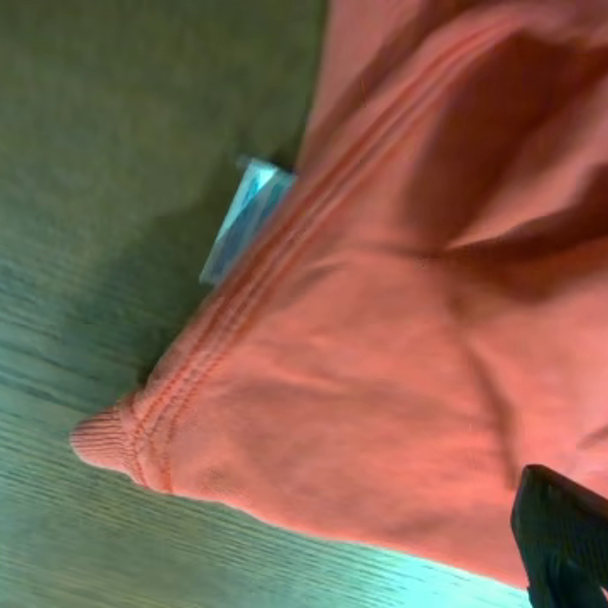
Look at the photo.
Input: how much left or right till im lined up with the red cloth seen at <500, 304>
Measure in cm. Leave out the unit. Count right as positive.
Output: 7.0
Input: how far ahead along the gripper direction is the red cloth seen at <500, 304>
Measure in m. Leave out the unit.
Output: 0.068
